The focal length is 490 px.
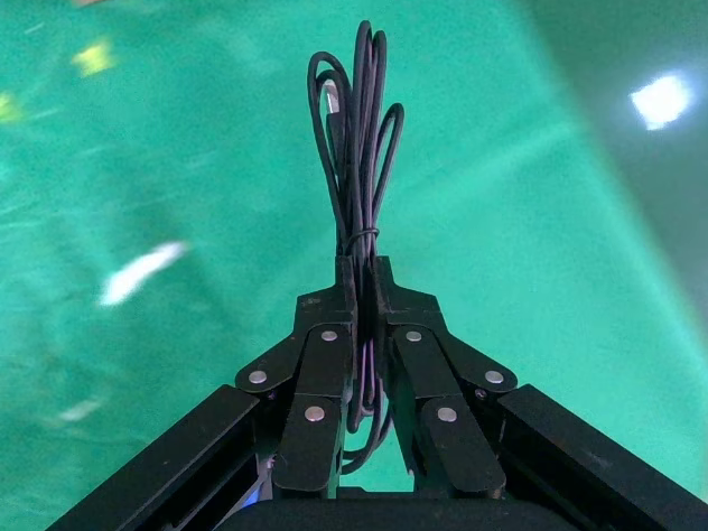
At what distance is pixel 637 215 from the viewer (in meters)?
0.337

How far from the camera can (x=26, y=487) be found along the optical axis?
0.756 ft

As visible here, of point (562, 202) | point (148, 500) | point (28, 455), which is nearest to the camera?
point (148, 500)

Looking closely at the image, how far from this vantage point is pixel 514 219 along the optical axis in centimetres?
31.9

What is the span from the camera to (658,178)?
0.339 m

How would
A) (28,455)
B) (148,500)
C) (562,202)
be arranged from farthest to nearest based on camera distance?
(562,202) > (28,455) > (148,500)

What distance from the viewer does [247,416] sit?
9.0 cm

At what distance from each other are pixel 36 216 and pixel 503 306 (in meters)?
0.273

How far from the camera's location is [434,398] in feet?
0.306

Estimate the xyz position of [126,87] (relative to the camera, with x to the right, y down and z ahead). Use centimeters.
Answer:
(-12.6, -9.8, 26.4)

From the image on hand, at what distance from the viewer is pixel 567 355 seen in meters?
0.324

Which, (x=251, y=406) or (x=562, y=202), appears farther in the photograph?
(x=562, y=202)

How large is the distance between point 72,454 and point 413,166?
24.8 cm

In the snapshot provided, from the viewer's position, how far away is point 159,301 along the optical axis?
10.22 inches

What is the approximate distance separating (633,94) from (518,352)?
0.625 ft

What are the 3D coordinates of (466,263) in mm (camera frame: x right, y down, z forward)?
(70, -1, 310)

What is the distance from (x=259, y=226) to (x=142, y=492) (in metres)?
0.217

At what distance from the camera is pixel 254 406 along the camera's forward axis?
92 millimetres

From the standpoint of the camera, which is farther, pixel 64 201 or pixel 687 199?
pixel 687 199

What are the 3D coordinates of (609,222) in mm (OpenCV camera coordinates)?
(171, -29, 334)

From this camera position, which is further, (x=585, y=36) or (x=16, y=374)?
(x=585, y=36)

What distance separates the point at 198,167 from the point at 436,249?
0.149 metres

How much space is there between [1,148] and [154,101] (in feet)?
0.263
